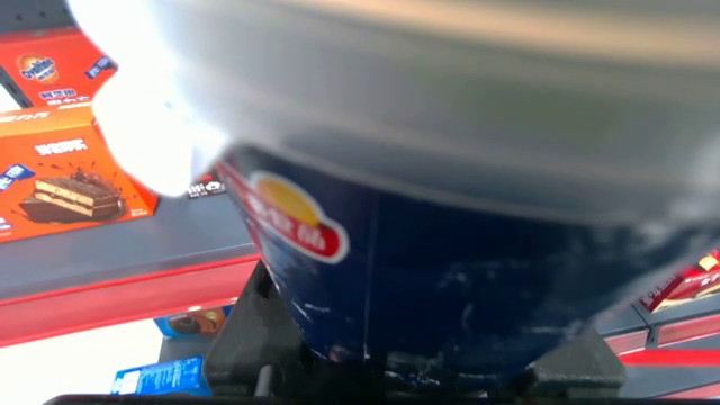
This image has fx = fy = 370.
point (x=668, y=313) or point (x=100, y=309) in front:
point (x=100, y=309)
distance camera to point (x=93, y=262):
28.5 centimeters
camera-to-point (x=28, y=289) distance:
27.2 centimeters
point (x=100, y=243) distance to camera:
29.7 centimeters
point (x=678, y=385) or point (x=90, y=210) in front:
point (x=90, y=210)
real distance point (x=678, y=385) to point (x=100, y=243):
115.8 centimeters
